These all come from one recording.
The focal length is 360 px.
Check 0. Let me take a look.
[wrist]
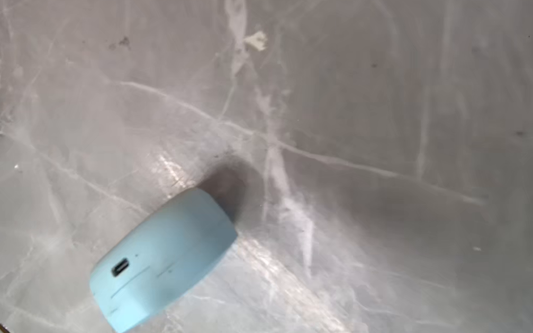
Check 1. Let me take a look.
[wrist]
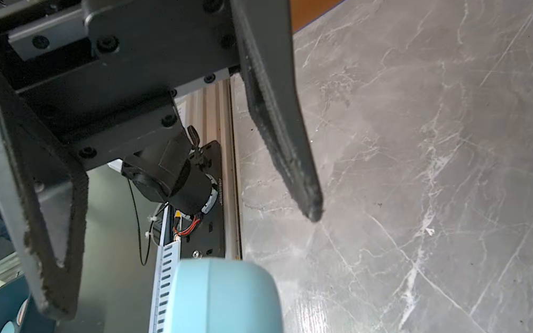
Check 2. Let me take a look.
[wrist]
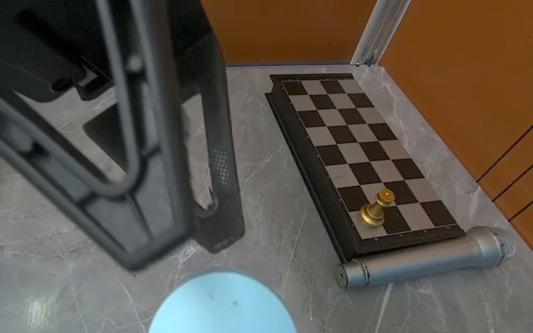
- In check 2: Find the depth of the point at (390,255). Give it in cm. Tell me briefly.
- Somewhere near 43.8 cm.
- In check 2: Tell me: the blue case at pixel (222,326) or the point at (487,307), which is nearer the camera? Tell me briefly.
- Looks like the blue case at pixel (222,326).
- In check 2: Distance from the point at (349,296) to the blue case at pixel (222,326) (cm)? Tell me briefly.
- Roughly 36.7 cm.
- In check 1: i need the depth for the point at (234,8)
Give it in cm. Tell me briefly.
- About 11.8 cm.
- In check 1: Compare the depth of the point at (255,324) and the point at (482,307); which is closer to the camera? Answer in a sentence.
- It looks like the point at (255,324) is nearer.
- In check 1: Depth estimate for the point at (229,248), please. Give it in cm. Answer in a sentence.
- It's about 45.4 cm away.
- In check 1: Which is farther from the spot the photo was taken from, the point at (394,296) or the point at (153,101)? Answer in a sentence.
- The point at (394,296) is further away.
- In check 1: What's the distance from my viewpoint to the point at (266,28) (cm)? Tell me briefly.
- 11.2 cm.
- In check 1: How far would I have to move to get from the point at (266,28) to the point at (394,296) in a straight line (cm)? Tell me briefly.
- approx 28.4 cm
